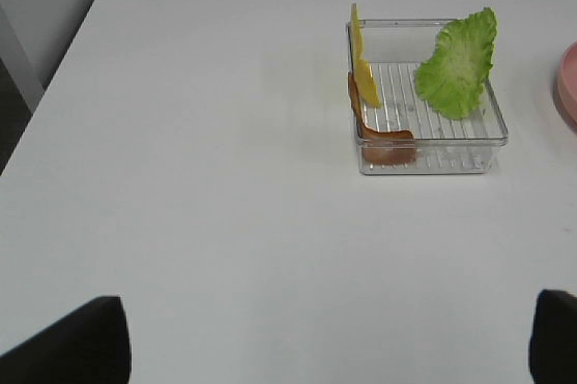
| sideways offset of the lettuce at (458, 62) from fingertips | right by 5.3 inches |
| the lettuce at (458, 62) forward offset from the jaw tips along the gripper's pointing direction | 16.5 inches |
